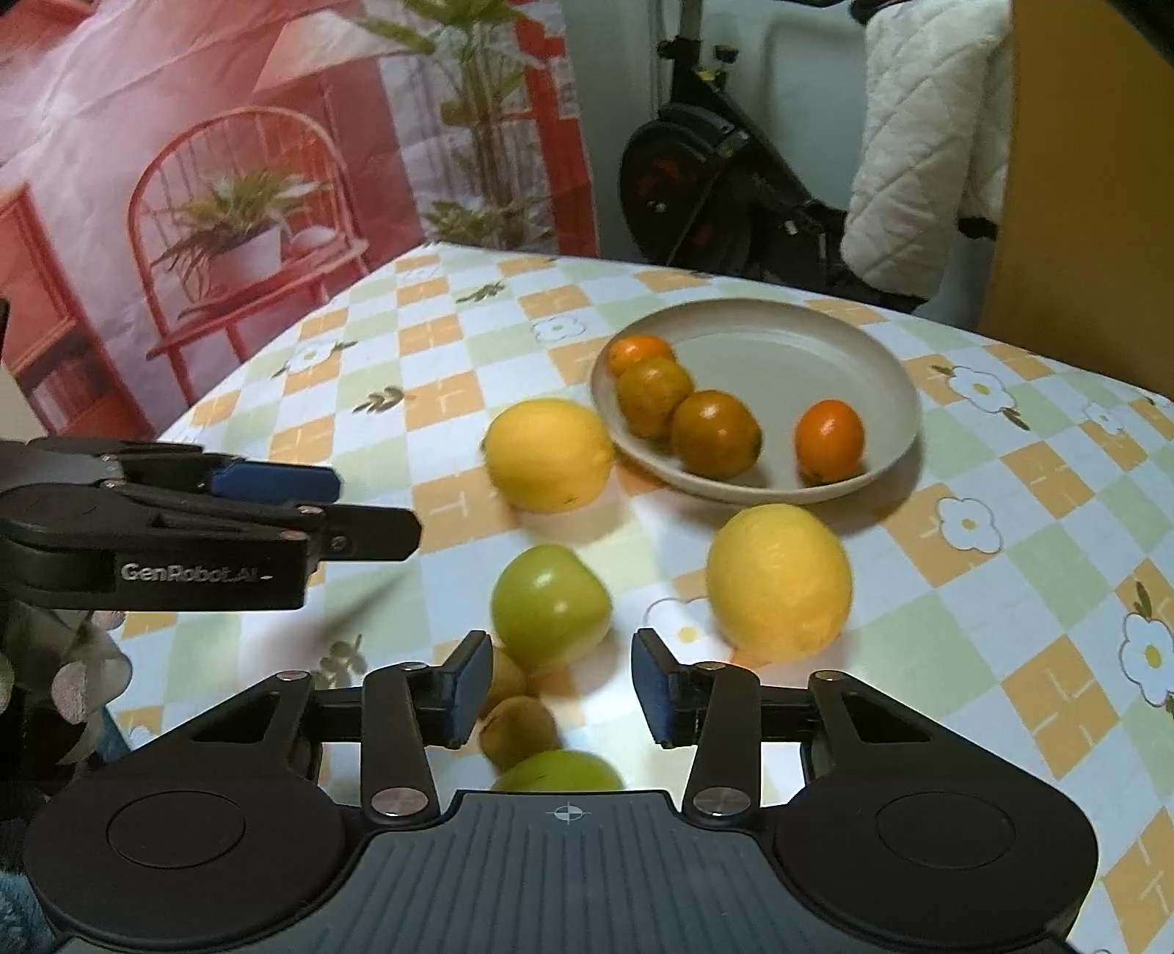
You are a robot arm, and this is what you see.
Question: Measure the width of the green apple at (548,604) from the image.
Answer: 4.4 cm

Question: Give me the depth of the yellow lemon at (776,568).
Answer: Roughly 17.6 cm from the viewpoint.

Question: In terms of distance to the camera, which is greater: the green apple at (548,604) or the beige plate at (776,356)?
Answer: The beige plate is further.

